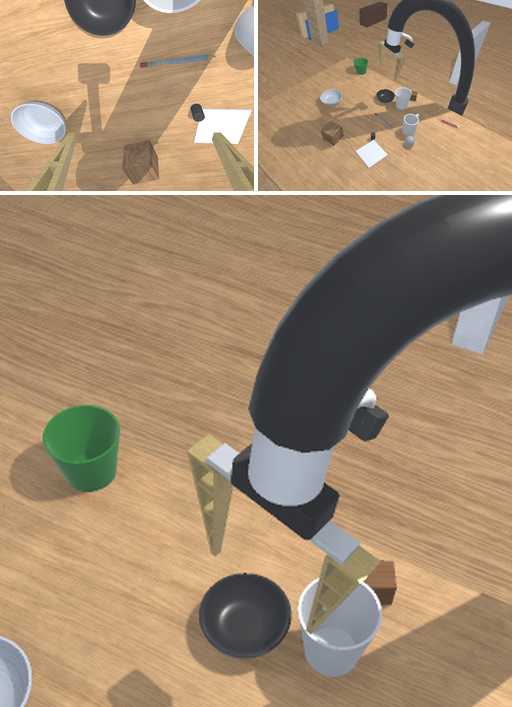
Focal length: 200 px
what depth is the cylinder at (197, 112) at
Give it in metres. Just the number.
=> 0.381
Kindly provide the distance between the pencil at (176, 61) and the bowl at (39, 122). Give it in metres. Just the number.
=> 0.327
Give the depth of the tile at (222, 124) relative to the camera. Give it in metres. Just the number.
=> 0.425
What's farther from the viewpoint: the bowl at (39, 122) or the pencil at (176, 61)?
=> bowl
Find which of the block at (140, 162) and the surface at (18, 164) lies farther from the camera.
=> surface at (18, 164)
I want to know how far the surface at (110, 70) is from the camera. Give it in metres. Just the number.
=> 0.374
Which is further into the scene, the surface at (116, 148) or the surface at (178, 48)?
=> surface at (116, 148)
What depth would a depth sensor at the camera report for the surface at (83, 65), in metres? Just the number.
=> 0.372
